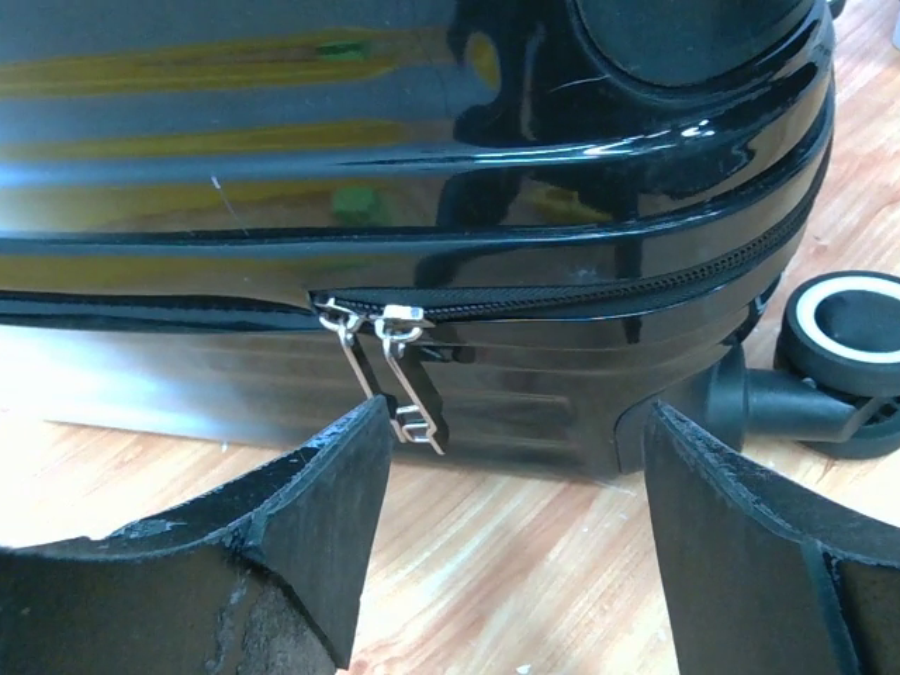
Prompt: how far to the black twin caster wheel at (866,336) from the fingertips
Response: Approximately 132 millimeters

